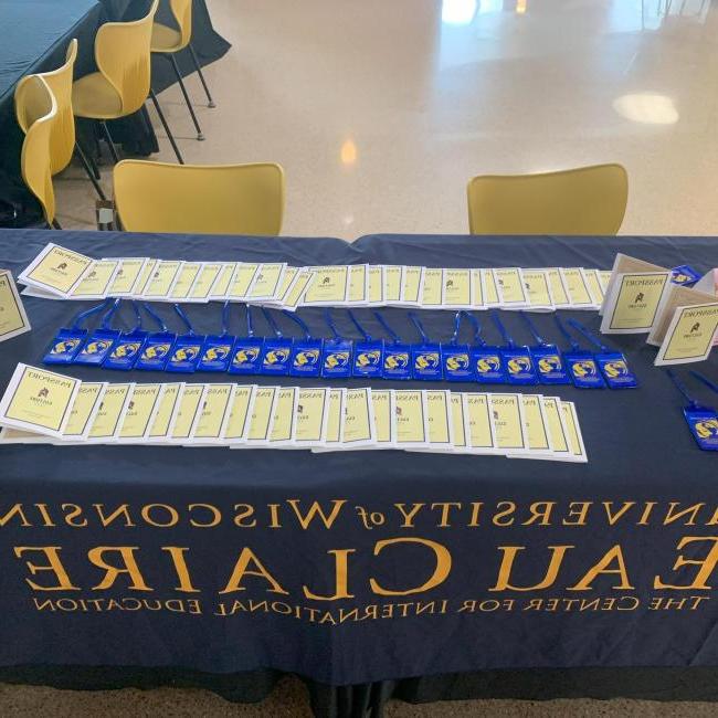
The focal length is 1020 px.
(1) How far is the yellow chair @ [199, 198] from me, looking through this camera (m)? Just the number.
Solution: 2.59
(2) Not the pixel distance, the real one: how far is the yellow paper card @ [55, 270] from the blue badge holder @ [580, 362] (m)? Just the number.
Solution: 1.10
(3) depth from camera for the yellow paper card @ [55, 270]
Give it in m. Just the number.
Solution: 2.15
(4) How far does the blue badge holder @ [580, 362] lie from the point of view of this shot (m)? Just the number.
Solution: 1.96
